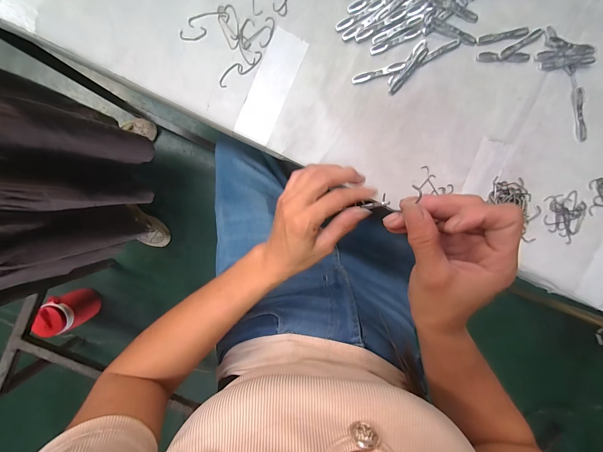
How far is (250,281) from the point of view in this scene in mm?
278

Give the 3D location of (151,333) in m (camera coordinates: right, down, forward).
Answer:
(-0.157, 0.112, 0.278)

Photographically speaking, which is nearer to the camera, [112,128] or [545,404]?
[112,128]

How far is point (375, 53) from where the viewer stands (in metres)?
0.34

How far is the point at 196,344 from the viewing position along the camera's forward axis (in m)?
0.28

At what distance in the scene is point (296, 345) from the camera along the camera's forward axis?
318 mm

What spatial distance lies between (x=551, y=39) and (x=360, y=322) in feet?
1.46

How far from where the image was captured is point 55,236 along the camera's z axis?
556 millimetres

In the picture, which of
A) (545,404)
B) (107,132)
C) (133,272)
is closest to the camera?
(107,132)

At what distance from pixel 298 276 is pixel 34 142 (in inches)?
19.67

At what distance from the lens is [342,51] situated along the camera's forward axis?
337 millimetres

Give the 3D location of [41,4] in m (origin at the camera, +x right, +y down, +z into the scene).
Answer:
(-0.311, -0.264, 0.317)

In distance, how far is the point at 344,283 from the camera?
0.39 m

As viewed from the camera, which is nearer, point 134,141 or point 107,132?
point 107,132

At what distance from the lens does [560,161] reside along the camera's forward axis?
365 millimetres

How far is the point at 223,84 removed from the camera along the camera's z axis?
33.5 centimetres

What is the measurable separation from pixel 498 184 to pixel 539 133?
0.293ft

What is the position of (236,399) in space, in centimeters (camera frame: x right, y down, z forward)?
(-5.3, 14.1, 21.6)

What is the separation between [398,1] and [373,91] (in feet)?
0.36

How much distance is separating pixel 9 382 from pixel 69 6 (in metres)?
1.07

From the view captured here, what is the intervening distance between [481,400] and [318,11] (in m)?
0.46

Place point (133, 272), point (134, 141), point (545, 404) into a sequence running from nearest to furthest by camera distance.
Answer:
point (134, 141) < point (133, 272) < point (545, 404)

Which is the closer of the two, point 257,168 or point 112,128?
point 257,168
